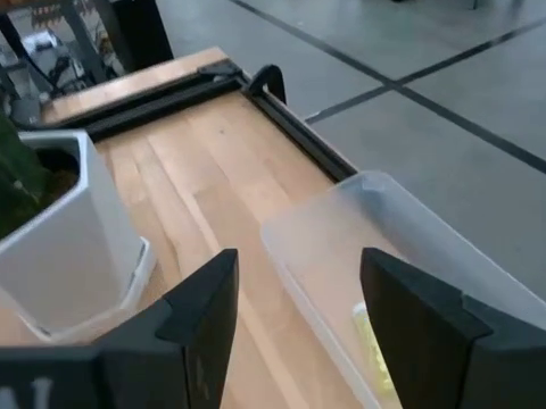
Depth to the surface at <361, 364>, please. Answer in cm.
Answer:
approximately 27.3 centimeters
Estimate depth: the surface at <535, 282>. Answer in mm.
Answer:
approximately 1160 millimeters
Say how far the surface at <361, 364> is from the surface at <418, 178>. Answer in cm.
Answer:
approximately 139.4 centimeters
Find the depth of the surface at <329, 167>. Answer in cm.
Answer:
approximately 43.0 centimeters
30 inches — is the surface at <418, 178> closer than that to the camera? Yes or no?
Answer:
no
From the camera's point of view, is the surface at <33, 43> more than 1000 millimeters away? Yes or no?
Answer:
yes
